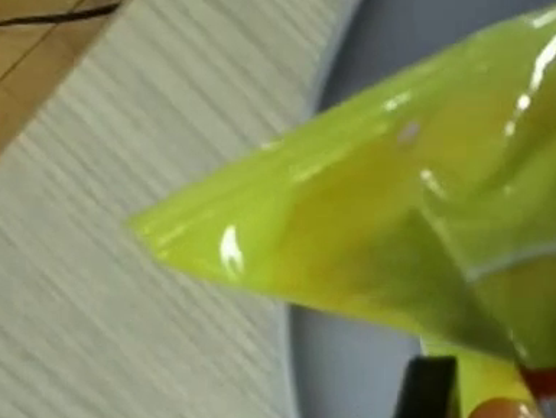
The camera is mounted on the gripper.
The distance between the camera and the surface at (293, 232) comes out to 0.150 meters.
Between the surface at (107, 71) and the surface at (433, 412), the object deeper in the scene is the surface at (107, 71).
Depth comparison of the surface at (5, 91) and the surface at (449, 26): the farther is the surface at (5, 91).
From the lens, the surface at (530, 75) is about 0.137 meters away.
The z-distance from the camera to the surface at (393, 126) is 0.142 meters.
